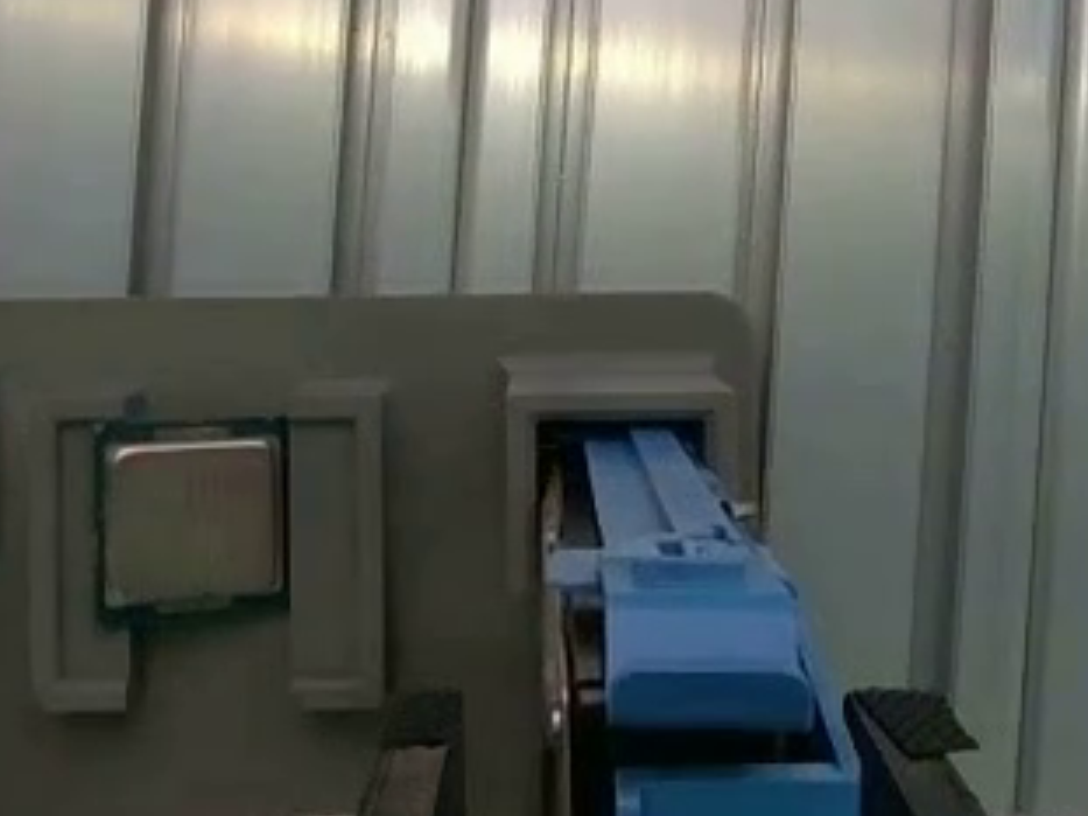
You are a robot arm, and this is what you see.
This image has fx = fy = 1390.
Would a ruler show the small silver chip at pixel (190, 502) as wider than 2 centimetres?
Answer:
yes
